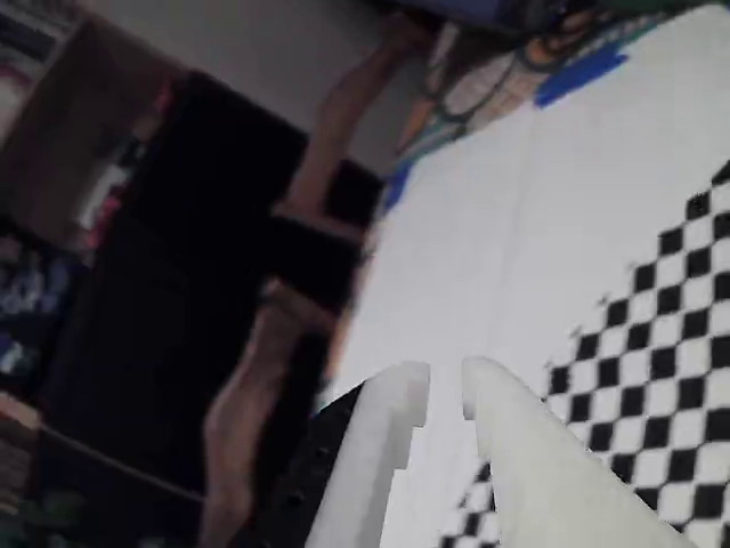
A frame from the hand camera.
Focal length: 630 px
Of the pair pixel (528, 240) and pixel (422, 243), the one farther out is pixel (422, 243).
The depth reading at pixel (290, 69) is 1.729 metres.
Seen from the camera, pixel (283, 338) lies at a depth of 0.718 metres.
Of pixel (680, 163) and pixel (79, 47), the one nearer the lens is pixel (680, 163).
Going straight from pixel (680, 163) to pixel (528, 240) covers 0.140 metres.
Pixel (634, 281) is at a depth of 0.347 metres.
